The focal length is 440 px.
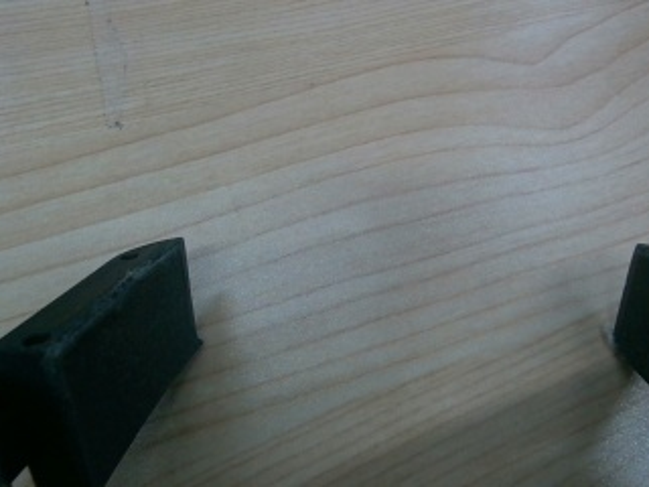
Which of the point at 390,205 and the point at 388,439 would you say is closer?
the point at 388,439

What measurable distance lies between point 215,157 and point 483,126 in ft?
0.249

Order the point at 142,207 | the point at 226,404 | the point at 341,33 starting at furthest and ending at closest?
the point at 341,33 > the point at 142,207 > the point at 226,404

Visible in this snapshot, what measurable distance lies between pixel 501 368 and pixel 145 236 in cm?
9.2

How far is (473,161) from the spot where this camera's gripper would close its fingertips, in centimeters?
3.7

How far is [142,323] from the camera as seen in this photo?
0.240 feet

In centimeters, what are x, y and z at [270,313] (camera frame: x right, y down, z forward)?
(-1.2, 1.6, 10.4)

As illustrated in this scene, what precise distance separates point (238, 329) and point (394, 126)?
70 millimetres

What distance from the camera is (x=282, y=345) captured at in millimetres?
101

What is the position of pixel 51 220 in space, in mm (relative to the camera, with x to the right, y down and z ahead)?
(-70, -6, 119)

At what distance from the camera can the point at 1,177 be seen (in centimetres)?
12.5

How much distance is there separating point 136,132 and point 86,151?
0.014m

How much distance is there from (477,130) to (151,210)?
9.1cm

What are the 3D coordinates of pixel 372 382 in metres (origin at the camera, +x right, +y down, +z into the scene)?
(0.011, 0.030, 0.096)

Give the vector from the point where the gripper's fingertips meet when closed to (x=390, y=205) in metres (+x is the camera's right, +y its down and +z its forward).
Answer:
(-0.002, -0.017, 0.002)

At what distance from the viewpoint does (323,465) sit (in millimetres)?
90

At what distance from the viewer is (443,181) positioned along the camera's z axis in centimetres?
11.6

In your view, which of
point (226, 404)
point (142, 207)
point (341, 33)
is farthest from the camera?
point (341, 33)

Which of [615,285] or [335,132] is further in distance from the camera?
[335,132]

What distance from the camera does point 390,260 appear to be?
0.107 m

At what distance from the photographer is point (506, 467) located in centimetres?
8.6

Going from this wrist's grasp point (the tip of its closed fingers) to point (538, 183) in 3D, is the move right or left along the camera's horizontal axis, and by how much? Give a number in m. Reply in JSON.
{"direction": "right", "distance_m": 0.038}

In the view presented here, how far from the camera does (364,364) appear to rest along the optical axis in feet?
0.320

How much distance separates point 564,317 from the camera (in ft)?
0.322

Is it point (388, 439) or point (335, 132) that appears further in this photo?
point (335, 132)

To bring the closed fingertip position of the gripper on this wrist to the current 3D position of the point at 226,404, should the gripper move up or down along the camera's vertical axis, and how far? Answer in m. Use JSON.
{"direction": "down", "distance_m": 0.027}
